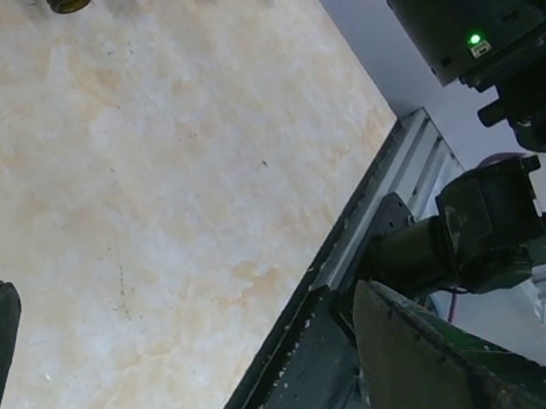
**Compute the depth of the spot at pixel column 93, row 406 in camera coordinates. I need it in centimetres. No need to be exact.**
29 cm.

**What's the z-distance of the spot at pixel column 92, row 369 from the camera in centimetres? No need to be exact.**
30 cm.

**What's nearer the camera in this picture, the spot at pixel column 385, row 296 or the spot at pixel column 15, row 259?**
The spot at pixel column 385, row 296.

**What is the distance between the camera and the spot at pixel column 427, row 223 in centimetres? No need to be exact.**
51 cm.

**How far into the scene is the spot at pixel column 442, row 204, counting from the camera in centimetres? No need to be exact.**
50 cm.

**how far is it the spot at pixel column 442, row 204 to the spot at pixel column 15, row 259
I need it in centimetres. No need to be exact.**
34 cm.

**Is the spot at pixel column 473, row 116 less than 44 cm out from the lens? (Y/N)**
N.

